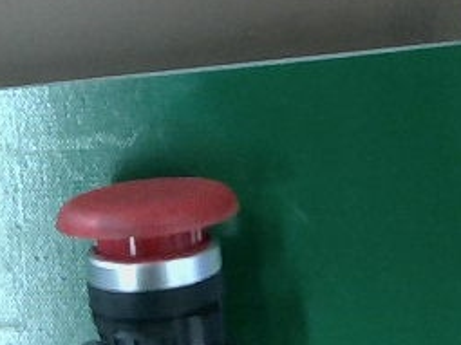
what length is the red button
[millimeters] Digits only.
40
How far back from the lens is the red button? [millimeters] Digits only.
180
